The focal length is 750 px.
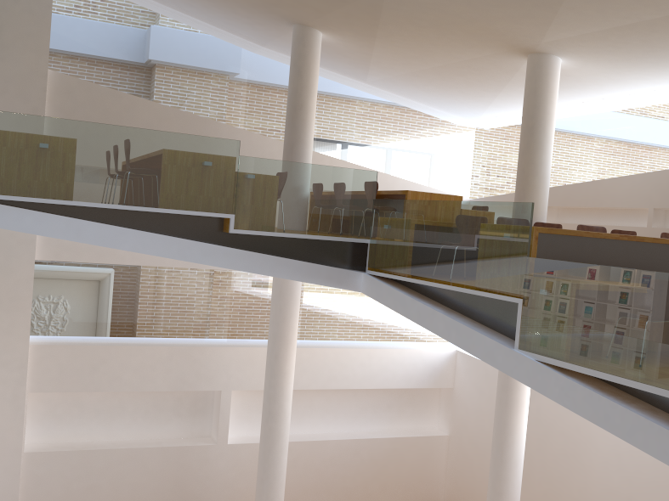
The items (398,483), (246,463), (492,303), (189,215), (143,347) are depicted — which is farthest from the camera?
(398,483)

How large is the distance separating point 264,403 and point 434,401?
4.75m

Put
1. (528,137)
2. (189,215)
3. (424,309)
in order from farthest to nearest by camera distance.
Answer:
(528,137) > (189,215) > (424,309)

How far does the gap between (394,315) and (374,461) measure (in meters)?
2.69

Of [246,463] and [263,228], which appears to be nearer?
[263,228]

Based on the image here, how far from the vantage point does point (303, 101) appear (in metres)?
10.8

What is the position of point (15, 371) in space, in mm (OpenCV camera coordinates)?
(-4716, 1792, 11154)

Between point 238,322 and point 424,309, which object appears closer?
point 424,309

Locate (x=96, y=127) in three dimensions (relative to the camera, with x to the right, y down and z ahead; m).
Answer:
(-2.28, -1.18, 7.24)

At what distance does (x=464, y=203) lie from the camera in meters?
6.97

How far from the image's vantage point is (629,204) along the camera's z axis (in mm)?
10510

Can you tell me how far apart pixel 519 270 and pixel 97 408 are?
834 centimetres

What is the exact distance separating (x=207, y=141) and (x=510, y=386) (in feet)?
16.5

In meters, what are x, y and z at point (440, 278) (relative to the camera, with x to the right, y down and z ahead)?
(1.02, 0.27, 7.23)

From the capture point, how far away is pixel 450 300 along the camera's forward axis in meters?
7.47

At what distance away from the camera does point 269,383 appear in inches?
432

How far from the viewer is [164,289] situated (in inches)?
484

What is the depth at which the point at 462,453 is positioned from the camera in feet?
45.5

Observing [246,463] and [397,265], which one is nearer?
[397,265]

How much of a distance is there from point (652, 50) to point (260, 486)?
25.7 ft

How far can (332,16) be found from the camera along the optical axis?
9.98 metres

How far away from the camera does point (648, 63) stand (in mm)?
9125

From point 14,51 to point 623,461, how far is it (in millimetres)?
10334
